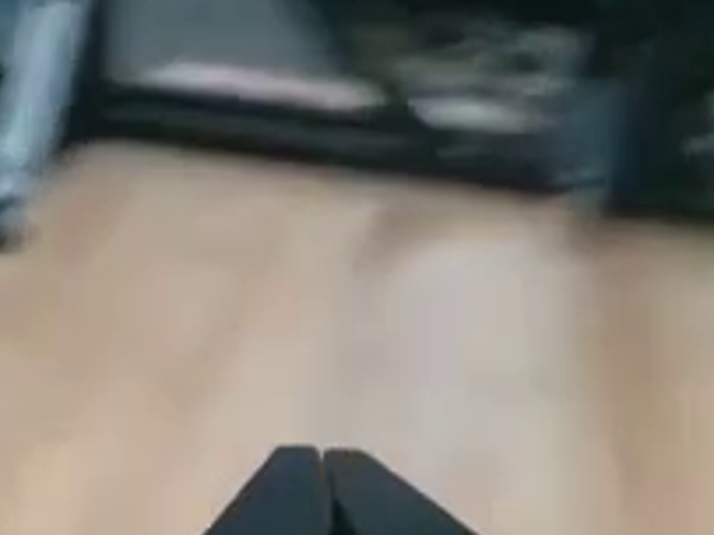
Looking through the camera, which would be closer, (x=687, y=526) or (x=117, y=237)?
(x=687, y=526)

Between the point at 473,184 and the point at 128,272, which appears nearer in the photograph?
the point at 128,272

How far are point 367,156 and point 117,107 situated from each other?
17.0 centimetres

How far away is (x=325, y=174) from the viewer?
0.746 meters

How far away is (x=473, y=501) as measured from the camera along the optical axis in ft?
1.456

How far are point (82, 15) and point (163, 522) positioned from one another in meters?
0.393

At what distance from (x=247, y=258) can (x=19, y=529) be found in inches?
9.83

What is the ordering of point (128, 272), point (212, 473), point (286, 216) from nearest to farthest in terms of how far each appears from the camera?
point (212, 473), point (128, 272), point (286, 216)

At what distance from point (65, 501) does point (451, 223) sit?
338 mm

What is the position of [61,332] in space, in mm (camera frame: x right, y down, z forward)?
(-141, 31, 531)

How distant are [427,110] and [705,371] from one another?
0.274 m

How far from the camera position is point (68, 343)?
0.521m

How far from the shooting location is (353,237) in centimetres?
65.6

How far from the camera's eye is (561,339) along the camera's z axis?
1.867 ft

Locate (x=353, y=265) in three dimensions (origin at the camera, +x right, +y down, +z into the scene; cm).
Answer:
(-0.4, -0.1, 62.2)

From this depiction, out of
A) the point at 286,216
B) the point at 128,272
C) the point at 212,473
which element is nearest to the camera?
the point at 212,473

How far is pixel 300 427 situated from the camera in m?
0.479

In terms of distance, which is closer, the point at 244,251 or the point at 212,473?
the point at 212,473

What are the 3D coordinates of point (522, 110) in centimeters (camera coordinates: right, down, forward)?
(11.4, -11.0, 82.7)

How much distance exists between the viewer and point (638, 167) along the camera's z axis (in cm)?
71.2

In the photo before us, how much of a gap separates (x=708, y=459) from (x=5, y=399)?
0.296 m

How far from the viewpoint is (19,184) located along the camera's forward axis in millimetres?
661

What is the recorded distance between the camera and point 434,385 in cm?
52.0
